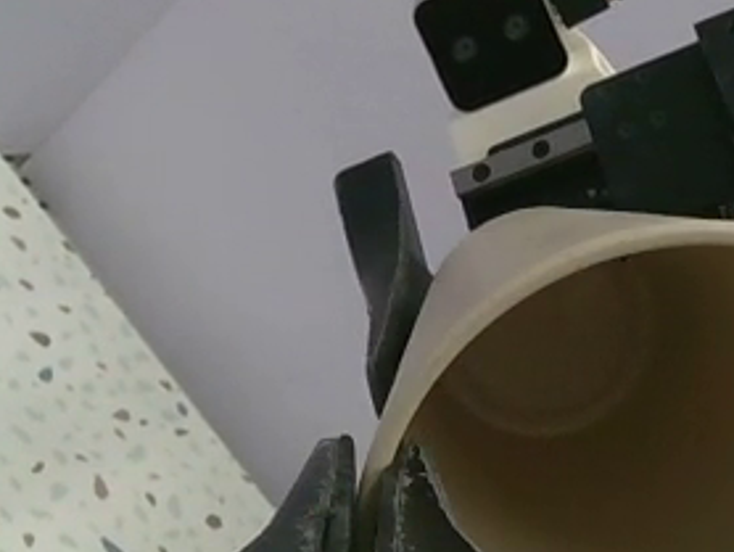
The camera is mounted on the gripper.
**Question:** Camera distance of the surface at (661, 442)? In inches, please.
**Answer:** 8.1 inches

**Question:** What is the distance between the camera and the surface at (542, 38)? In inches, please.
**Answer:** 12.9 inches

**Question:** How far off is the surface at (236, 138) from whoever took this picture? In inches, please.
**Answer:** 38.2 inches

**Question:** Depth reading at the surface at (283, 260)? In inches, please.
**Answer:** 38.0 inches

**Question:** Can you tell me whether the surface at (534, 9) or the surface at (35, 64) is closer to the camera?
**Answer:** the surface at (534, 9)

